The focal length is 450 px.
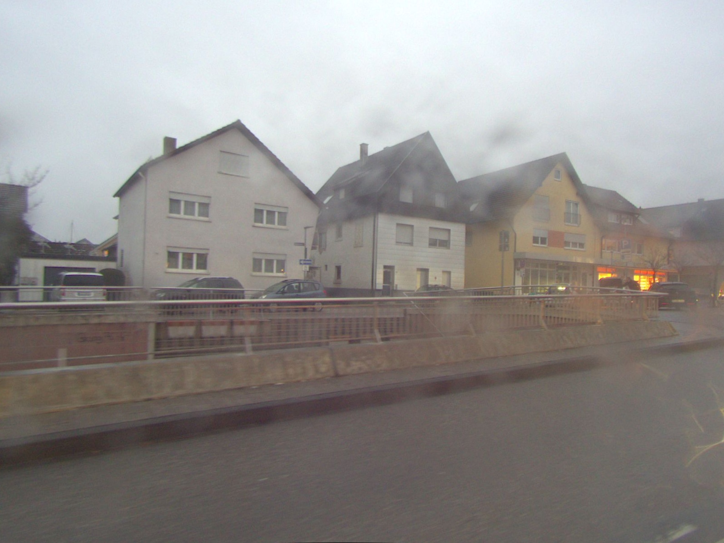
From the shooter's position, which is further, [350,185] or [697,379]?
[350,185]

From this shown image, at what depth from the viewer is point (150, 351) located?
12390 millimetres

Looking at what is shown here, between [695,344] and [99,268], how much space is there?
26.0 m

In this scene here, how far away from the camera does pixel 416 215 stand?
3397 cm

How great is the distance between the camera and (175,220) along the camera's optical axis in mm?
23127

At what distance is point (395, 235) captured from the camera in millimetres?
33249

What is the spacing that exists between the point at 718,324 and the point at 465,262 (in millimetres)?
28275

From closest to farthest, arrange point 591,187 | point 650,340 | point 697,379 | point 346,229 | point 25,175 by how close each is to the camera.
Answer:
point 697,379, point 650,340, point 25,175, point 346,229, point 591,187

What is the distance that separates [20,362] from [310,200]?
1918cm

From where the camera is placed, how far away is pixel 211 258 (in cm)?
2426

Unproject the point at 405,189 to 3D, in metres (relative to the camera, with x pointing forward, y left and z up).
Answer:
(33.74, -3.25, 5.92)

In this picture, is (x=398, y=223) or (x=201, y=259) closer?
(x=201, y=259)

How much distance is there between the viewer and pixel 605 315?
10.3 m

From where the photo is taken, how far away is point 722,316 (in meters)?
16.2

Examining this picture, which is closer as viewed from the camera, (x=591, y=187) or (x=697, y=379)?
(x=697, y=379)

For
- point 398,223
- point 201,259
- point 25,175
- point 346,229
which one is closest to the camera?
point 25,175

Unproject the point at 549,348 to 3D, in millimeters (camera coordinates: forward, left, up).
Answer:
(8441, -3483, -1377)

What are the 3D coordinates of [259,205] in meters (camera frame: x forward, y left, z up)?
(26.13, 6.08, 3.75)

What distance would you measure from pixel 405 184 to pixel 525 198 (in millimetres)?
11556

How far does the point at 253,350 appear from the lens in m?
14.1

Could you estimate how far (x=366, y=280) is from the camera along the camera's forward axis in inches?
1293

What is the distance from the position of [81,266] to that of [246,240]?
9.31 metres

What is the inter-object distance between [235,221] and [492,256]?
2328cm
